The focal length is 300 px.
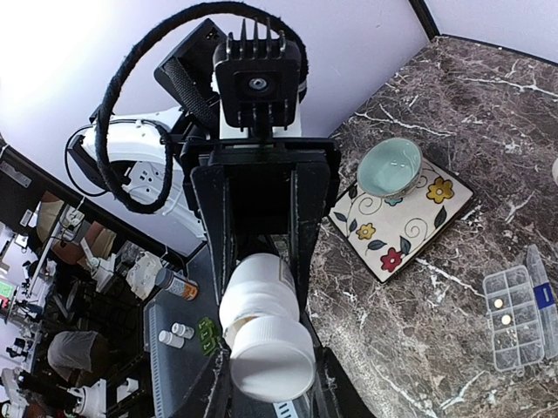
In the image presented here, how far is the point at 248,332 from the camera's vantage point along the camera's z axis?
88 mm

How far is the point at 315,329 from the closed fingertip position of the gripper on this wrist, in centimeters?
41.5

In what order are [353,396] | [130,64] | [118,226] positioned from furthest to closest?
[118,226] → [130,64] → [353,396]

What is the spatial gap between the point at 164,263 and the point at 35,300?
10.319 feet

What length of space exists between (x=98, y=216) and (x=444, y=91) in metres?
0.89

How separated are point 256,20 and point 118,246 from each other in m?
1.34

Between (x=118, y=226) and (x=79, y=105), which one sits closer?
(x=79, y=105)

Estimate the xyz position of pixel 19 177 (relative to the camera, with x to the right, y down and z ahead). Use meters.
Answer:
(-0.711, -0.092, 0.635)

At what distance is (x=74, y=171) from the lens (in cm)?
58.8

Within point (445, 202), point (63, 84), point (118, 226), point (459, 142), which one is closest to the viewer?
point (445, 202)

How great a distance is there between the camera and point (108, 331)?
2777mm

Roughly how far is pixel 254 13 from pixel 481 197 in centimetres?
43.7

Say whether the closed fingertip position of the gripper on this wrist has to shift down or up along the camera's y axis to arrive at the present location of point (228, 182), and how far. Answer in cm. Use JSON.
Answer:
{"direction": "up", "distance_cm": 6.7}

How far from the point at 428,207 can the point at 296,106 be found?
1.283ft

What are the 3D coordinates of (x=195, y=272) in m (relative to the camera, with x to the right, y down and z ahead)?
(-0.211, 0.175, 0.809)

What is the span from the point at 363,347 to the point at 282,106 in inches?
15.46

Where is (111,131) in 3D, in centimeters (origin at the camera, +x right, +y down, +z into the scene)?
(-21.1, -10.4, 34.7)

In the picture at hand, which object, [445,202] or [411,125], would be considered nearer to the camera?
[445,202]

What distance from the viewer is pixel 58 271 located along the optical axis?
9.165 feet

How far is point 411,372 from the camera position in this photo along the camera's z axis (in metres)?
0.33

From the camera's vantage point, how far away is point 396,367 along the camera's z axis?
350 millimetres

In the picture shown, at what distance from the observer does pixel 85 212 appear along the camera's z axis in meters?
0.68

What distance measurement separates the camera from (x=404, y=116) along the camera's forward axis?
58.8 centimetres

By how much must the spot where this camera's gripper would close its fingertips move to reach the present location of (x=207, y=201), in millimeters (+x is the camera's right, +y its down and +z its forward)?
(-35, -56, 65)

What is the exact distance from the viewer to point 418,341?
0.35 metres

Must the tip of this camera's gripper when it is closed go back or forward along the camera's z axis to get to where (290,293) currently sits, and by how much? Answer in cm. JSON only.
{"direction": "forward", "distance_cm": 2.7}

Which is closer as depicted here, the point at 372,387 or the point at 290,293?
the point at 290,293
